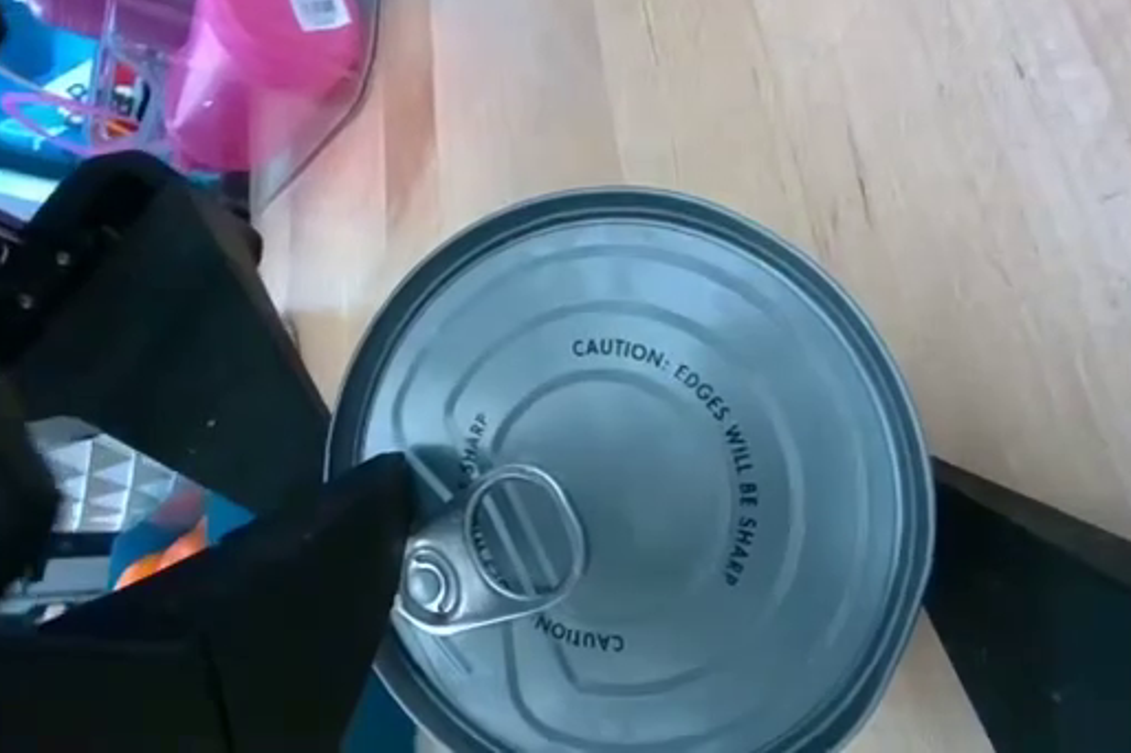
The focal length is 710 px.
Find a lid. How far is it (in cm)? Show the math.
Location: (630, 478)
Edge pixels: (328, 470), (929, 470)
Size in pixels = 929 - 328 = 601 px
True size ≈ 8.3 cm
Distance = focal length × true size / size in pixels = 710 × 8.3 / 601 = 9.8 cm
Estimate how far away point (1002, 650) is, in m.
0.080
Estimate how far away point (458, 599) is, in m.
0.099
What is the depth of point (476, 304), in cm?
9.9
